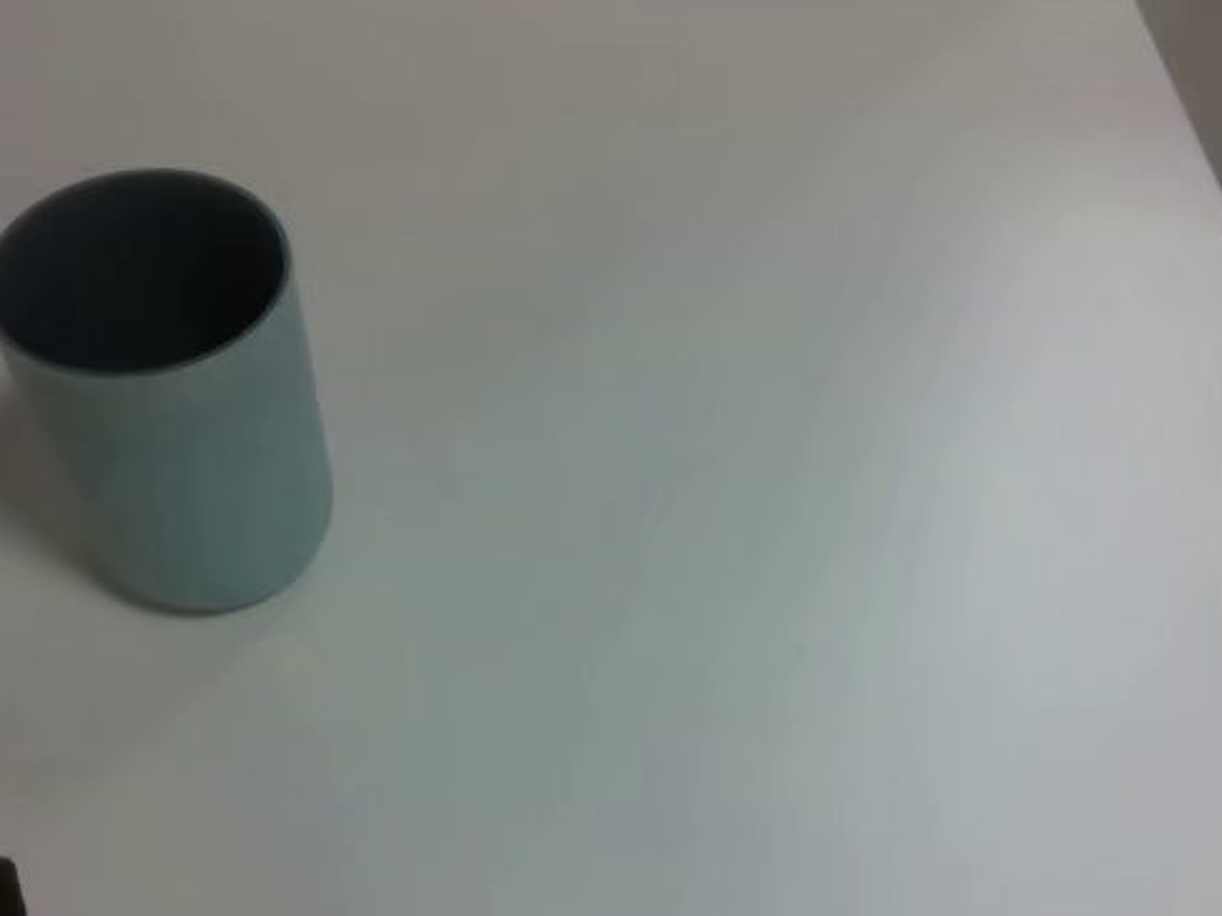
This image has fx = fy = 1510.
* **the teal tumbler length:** 11.0 cm.
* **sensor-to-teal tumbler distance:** 31.1 cm.
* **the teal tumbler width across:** 6.1 cm.
